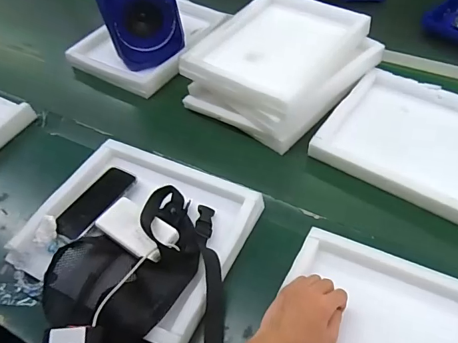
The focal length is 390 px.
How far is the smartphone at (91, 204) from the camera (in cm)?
71.5
